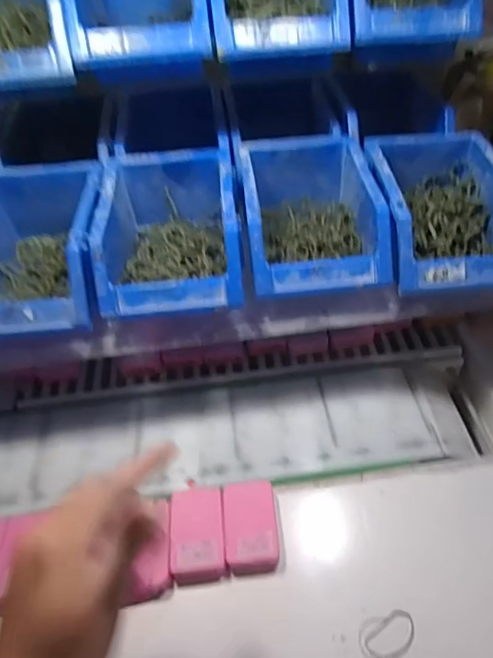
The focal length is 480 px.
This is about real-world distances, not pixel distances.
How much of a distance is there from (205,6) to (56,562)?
17.90 inches

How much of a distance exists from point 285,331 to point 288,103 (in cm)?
34.9

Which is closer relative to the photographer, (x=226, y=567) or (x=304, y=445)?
(x=226, y=567)

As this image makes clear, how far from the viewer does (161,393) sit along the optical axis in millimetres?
529

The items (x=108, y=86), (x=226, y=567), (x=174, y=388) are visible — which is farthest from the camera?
(x=108, y=86)

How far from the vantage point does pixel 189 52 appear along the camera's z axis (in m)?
0.455

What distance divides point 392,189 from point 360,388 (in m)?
0.198

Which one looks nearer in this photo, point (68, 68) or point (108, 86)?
point (68, 68)

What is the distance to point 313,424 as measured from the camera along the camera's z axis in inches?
18.79

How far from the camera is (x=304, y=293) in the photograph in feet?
1.405

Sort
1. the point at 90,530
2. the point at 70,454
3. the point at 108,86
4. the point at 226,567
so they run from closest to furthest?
the point at 90,530
the point at 226,567
the point at 70,454
the point at 108,86

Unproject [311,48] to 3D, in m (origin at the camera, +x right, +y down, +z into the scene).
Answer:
(0.062, -0.257, 0.465)

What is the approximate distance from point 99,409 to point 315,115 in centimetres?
44.9

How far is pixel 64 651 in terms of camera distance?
8.60 inches

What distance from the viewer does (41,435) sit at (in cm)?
49.9

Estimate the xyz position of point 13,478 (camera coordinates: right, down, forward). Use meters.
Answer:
(-0.216, 0.141, 0.457)

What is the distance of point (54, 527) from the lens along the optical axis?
0.244 meters

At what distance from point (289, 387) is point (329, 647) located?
24.5cm

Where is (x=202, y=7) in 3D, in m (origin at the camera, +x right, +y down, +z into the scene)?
(-0.037, -0.281, 0.451)

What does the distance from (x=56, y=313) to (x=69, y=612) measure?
253 mm

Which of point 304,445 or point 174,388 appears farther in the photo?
point 174,388

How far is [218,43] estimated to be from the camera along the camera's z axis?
1.497 ft

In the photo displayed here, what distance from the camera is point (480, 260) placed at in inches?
16.45
